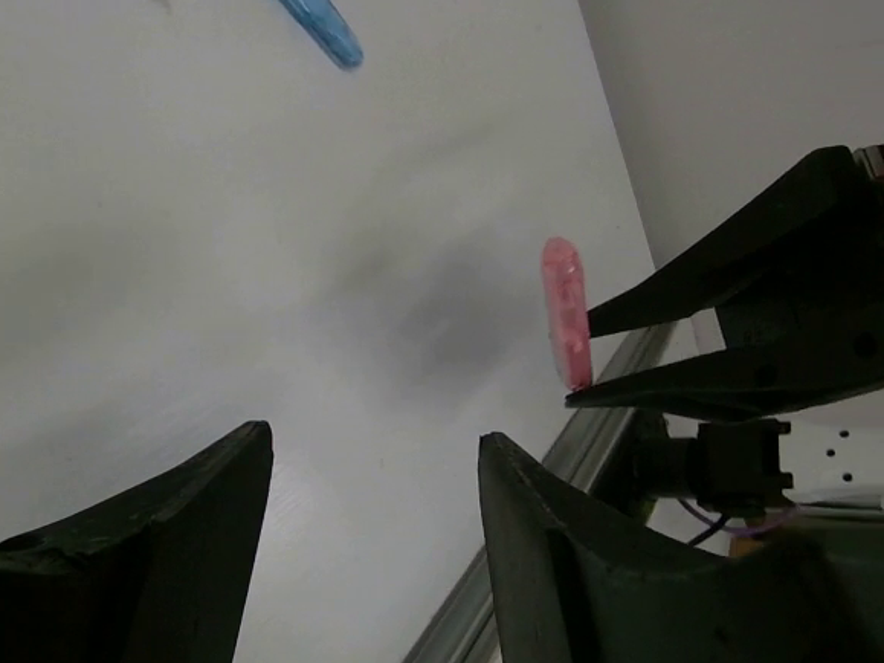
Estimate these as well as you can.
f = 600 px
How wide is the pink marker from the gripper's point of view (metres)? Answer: 0.014 m
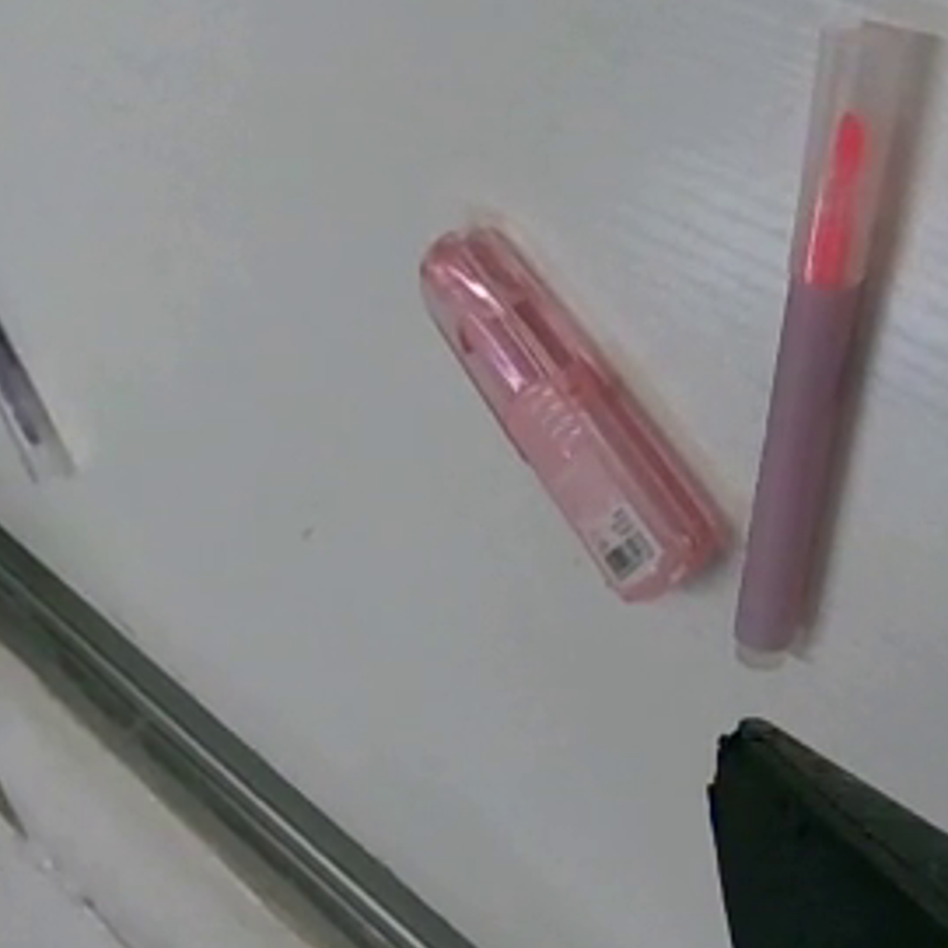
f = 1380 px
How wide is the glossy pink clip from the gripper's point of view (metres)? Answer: 0.024 m
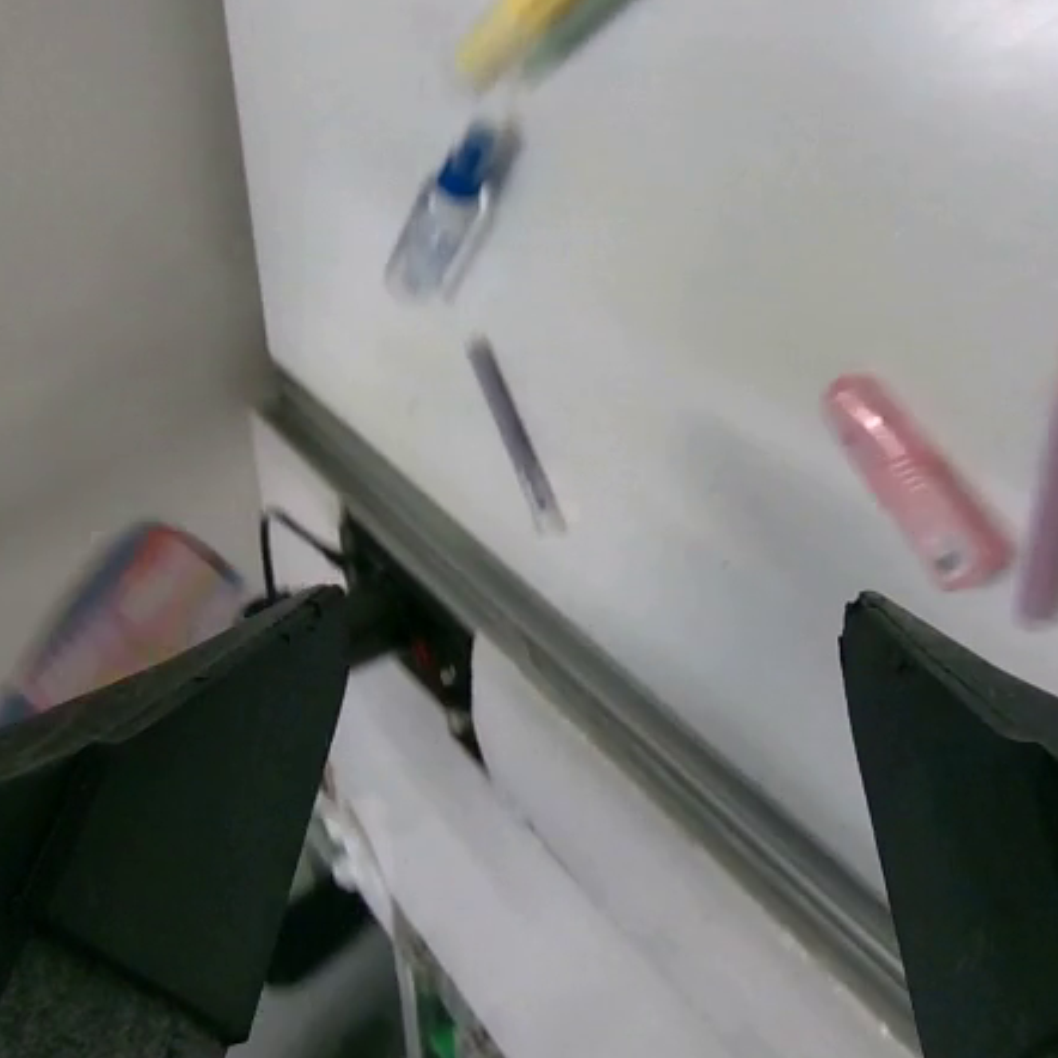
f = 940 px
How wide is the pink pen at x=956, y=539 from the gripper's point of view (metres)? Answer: 0.026 m
